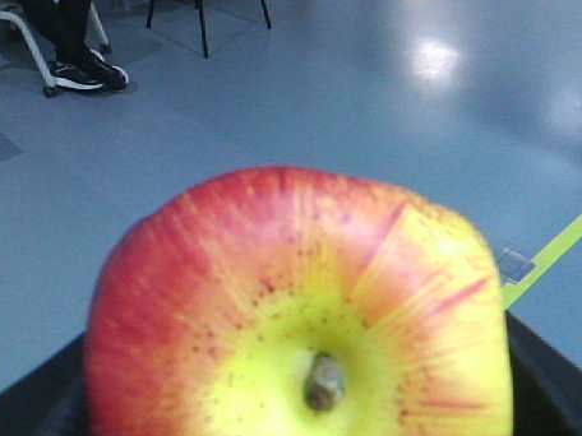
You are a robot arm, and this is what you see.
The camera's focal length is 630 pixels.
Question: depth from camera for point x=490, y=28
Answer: 317 centimeters

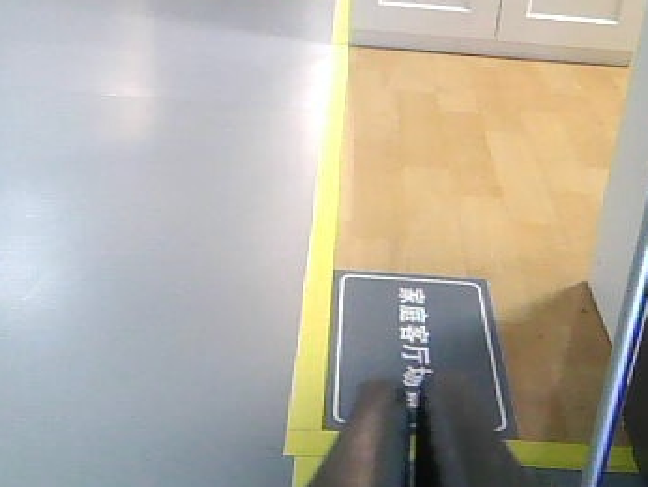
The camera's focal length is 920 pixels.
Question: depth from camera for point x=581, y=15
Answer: 292 centimeters

